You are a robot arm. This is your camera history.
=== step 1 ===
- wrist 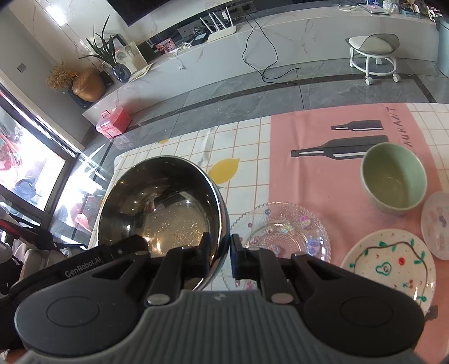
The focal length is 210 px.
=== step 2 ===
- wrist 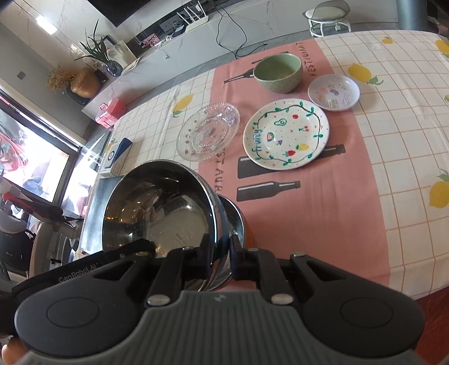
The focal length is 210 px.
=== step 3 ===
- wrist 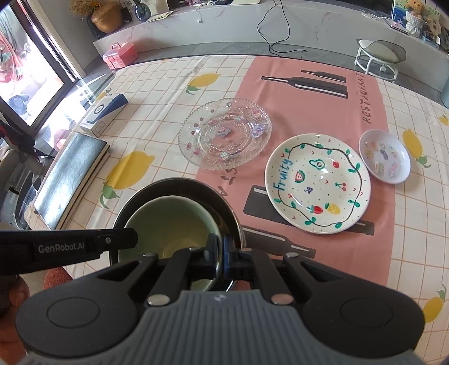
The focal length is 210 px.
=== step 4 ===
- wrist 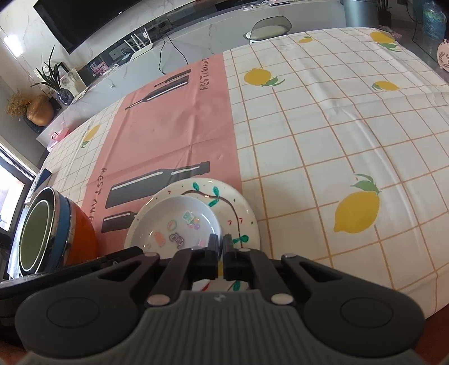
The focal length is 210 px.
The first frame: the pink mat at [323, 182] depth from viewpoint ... 0.3 metres
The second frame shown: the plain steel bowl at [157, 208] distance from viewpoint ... 0.2 metres
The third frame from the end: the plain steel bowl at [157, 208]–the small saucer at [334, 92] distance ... 0.3 metres
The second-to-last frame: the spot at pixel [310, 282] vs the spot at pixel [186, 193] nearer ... the spot at pixel [310, 282]
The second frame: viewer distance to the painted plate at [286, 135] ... 0.3 metres
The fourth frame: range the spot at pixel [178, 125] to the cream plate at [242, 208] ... 0.2 metres
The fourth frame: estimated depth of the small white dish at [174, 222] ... 0.2 metres
